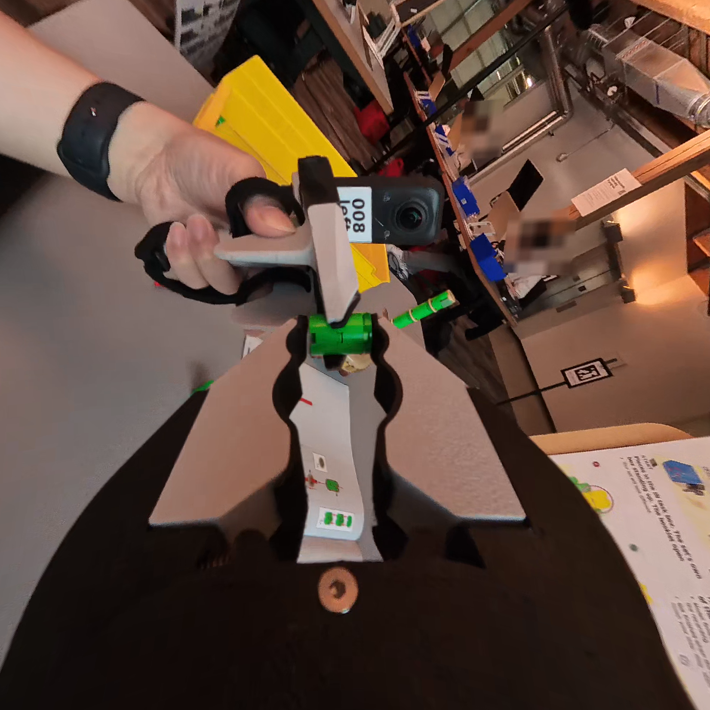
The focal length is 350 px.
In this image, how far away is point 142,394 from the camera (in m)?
0.265

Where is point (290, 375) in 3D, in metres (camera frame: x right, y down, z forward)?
(-0.019, 0.006, 0.102)

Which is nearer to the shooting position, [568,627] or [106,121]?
[568,627]

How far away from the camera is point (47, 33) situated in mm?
318

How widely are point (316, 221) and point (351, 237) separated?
118 millimetres

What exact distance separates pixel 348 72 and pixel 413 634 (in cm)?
175.5

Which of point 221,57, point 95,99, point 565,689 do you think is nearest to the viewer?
point 565,689

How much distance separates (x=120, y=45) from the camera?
39.4cm

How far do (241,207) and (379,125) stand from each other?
15.599 ft

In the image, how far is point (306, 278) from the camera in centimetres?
19.9

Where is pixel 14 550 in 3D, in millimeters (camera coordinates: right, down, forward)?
(-182, 104, 181)

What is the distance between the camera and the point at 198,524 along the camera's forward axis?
0.063 m

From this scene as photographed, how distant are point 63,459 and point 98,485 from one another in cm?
2.6

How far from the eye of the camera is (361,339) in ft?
0.415

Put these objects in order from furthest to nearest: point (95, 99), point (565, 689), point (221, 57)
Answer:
point (221, 57) > point (95, 99) > point (565, 689)

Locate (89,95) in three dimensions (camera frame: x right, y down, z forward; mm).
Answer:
(-147, -145, 184)

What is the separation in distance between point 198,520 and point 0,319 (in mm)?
252

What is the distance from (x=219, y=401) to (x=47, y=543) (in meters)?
0.196

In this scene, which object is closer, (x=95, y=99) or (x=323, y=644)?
(x=323, y=644)

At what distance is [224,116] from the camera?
0.488 metres

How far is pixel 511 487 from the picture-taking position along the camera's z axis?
0.231ft

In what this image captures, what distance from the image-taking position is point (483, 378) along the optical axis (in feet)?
13.696
